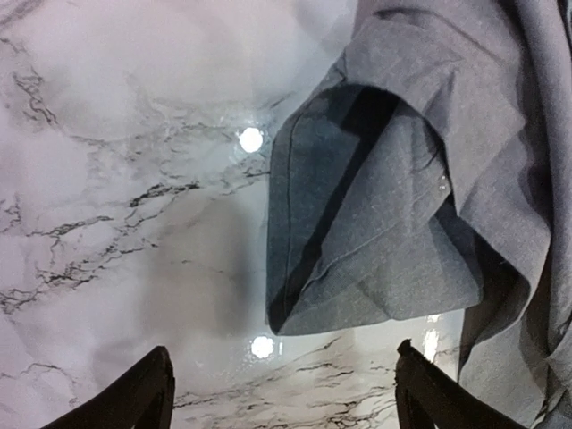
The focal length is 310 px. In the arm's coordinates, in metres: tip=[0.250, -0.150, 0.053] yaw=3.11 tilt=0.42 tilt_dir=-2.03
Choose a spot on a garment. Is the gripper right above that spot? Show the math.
Garment: pixel (388, 197)
Going straight down, the gripper lands at: (269, 325)
Error right in the image ≈ 0.035 m
Error up in the image ≈ 0.057 m
Image right, in the arm's axes = (cos(yaw), sin(yaw)) = (cos(3.11), sin(3.11)) = (-1.000, 0.032)
Image up, in the arm's axes = (-sin(yaw), cos(yaw)) = (-0.032, -1.000)
Move = error right · image right + error up · image up = 0.035 · (-1.000, 0.032) + 0.057 · (-0.032, -1.000) = (-0.037, -0.056) m
Target = tip + move = (0.250, -0.150) + (-0.037, -0.056) = (0.213, -0.206) m
Distance to move = √((-0.037)² + (-0.056)²) = 0.067 m
Lined up (within 0.02 m)? 0.067 ≥ 0.02, so no
